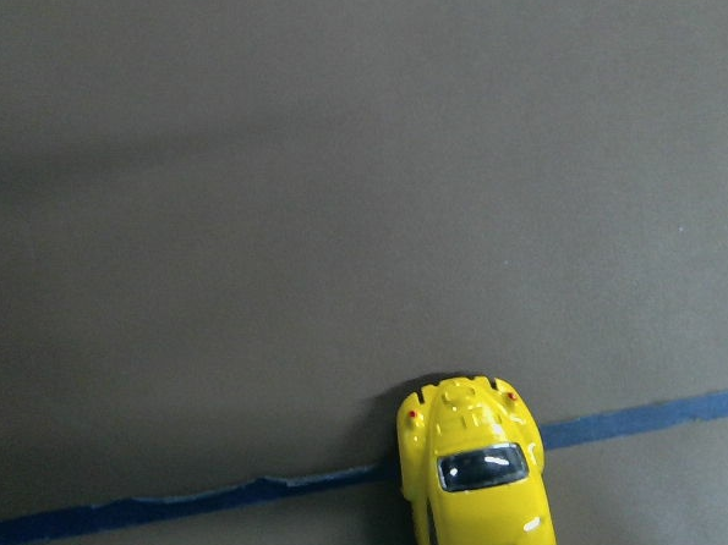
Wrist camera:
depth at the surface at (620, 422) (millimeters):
201
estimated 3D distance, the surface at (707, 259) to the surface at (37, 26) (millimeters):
241
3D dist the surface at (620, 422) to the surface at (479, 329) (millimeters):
62
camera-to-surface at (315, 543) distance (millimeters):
196
